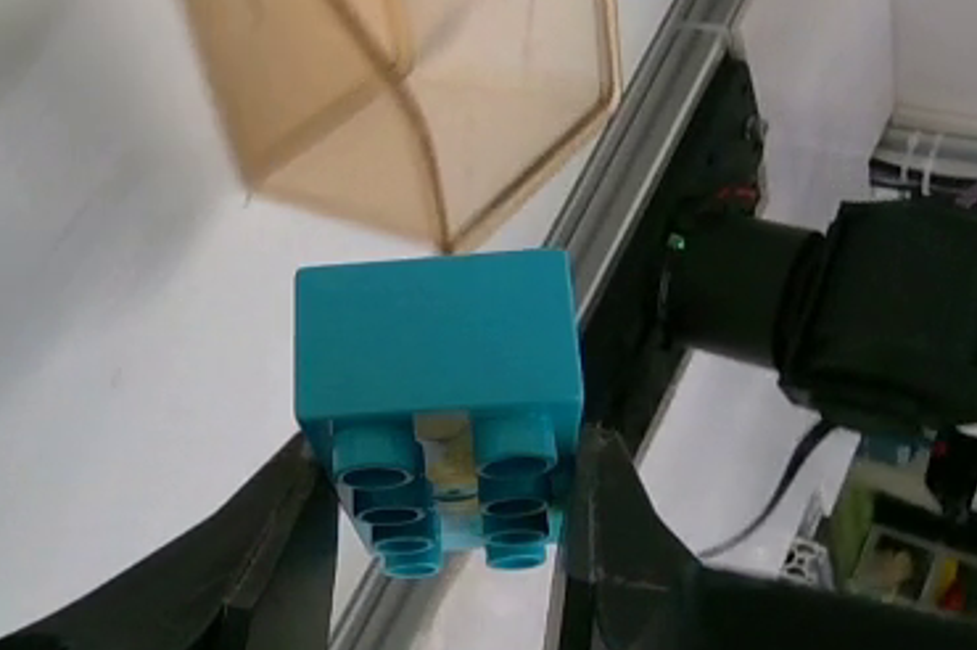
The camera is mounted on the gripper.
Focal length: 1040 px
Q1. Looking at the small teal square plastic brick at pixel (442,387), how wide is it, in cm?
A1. 3.2 centimeters

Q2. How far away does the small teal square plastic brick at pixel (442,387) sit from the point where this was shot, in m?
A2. 0.119 meters

